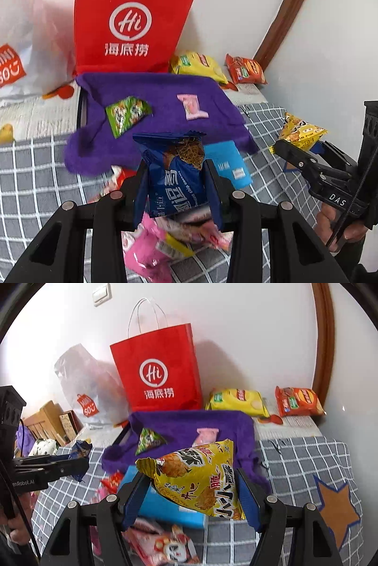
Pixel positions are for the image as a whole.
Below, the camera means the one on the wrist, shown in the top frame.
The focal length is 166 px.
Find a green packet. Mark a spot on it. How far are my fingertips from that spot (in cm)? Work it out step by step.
Where the fingertips would meet: at (176, 164), depth: about 13.1 cm
Green packet: at (127, 114), depth: about 28.4 cm
Ahead = object depth - fingertip depth = 28.4 - 13.1 = 15.3 cm
Right of the fingertips: about -8.6 cm
Down from the fingertips: about -4.7 cm
Distance = sqrt(ahead^2 + right^2 + down^2) = sqrt(15.3^2 + (-8.6)^2 + (-4.7)^2) = 18.2 cm
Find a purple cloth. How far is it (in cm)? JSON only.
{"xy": [158, 96], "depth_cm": 37.9}
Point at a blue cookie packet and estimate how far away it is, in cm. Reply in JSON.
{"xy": [177, 187], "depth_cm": 10.1}
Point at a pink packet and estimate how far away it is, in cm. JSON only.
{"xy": [192, 106], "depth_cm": 35.6}
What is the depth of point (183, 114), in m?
0.363
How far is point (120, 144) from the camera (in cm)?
27.4
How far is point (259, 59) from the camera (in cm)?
64.1
